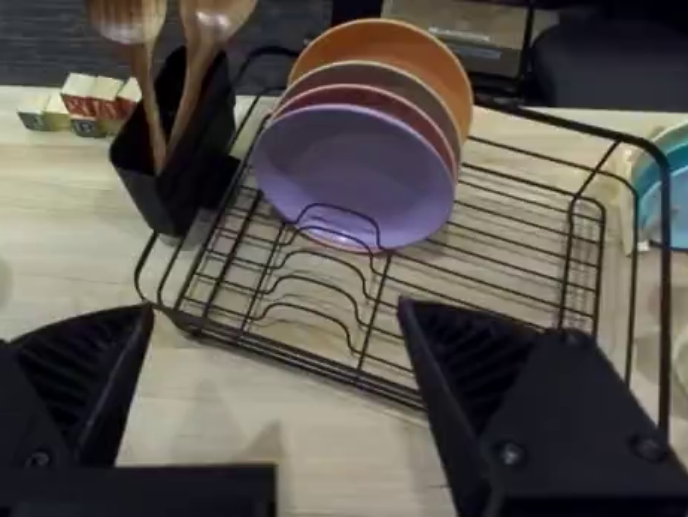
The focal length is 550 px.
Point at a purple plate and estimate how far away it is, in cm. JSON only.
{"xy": [352, 174], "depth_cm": 48.3}
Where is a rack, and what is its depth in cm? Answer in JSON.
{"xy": [276, 296], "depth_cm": 52.5}
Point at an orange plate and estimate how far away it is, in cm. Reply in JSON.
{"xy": [375, 39], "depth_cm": 48.1}
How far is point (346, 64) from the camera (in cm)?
44.0
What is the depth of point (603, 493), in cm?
10.4
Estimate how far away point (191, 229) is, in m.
0.563
